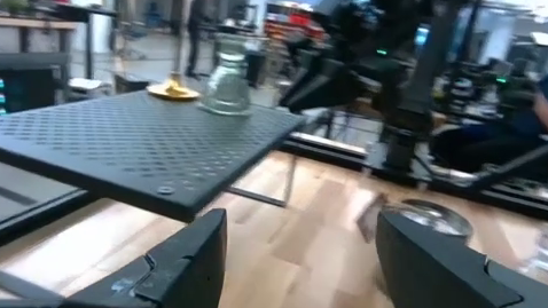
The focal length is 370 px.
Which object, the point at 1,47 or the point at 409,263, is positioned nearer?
the point at 409,263

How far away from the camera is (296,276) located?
1.297 feet

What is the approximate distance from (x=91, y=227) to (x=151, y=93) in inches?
7.25

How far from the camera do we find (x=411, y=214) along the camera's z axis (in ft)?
1.239

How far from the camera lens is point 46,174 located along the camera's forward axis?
0.247 metres

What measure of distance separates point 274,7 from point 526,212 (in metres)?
4.083

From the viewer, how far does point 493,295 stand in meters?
0.060

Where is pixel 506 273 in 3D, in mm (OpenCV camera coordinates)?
(43, 22, 68)

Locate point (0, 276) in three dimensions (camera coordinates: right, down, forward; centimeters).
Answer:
(-24.4, 10.9, 32.0)

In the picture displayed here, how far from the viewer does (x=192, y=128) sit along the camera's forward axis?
1.230 ft

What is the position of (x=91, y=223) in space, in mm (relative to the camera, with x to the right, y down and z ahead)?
(-214, 82, 427)

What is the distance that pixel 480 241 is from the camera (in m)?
0.554

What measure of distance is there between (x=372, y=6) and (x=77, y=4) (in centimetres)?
399.8

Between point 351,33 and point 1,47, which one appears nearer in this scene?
point 351,33

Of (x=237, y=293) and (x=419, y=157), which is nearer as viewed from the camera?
(x=237, y=293)

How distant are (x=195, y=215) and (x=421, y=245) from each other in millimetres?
170

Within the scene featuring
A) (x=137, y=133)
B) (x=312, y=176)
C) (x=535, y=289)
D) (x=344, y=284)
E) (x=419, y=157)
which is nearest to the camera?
(x=535, y=289)

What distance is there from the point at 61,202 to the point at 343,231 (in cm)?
35.9

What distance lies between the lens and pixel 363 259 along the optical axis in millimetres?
449

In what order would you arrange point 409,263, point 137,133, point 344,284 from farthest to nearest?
point 344,284 > point 137,133 > point 409,263

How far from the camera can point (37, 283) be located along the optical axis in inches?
12.72

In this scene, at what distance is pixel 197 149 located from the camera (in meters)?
0.322

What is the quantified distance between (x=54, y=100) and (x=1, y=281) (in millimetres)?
3366
